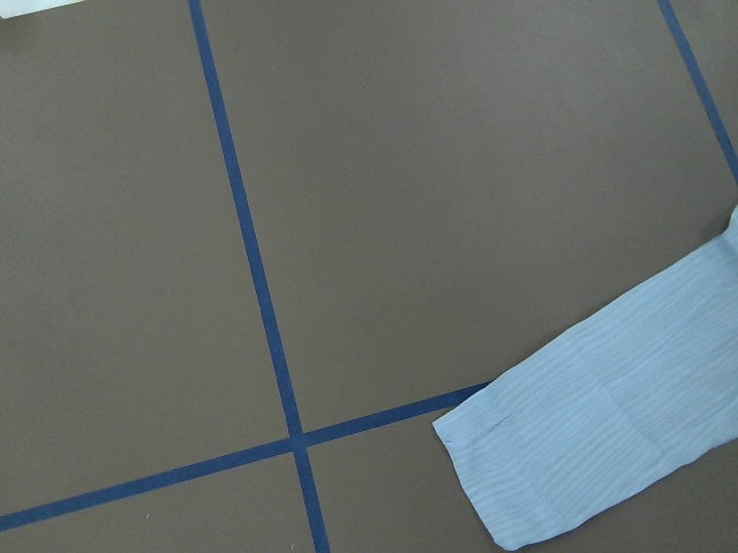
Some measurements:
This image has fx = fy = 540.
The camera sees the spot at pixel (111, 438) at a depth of 15.1 inches.
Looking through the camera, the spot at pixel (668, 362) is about 15.9 inches away.
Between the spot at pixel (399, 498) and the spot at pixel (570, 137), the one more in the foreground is the spot at pixel (399, 498).
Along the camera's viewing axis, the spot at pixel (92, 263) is 16.1 inches out.
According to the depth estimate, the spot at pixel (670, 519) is 15.1 inches from the camera.
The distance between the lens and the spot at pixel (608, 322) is 16.1 inches.
